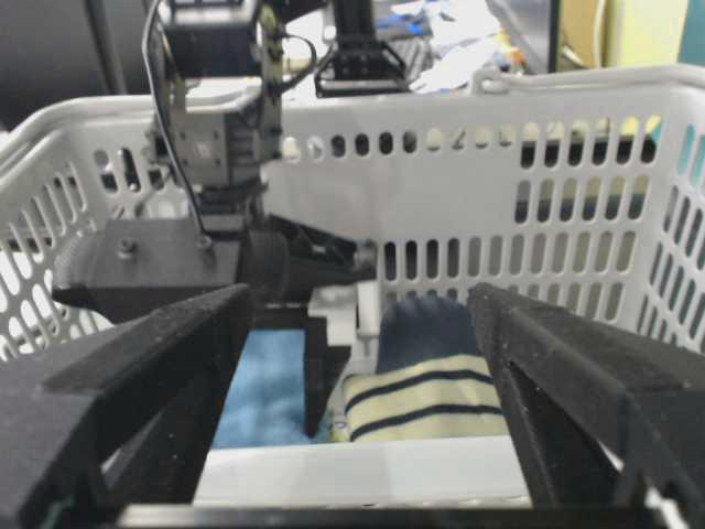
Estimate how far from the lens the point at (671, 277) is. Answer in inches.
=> Approximately 16.7 inches.
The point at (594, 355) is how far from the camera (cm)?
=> That's 10.2 centimeters.
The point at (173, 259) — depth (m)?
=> It's about 0.300 meters away.
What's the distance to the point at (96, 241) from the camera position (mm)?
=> Somewhere near 313 millimeters.
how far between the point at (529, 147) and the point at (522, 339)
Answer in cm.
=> ~33.5 centimeters
